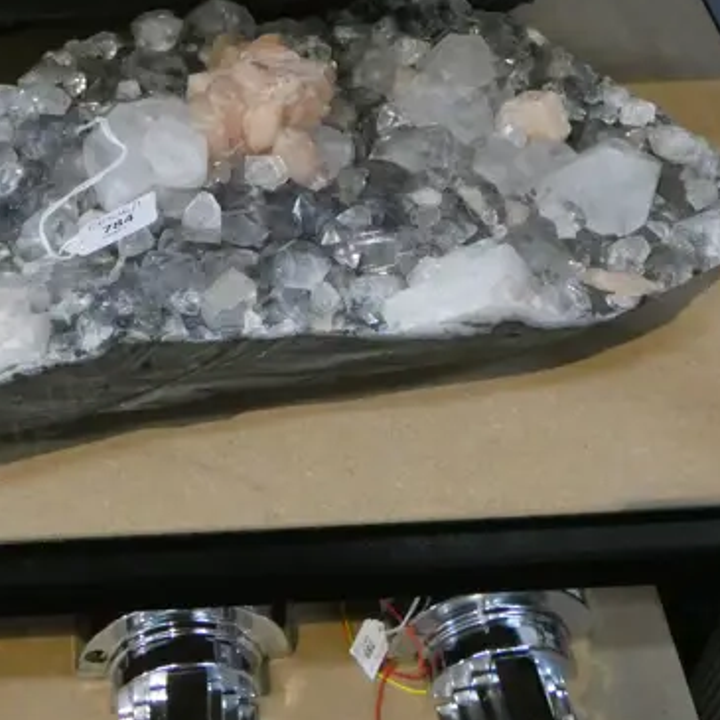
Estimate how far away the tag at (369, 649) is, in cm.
86.0
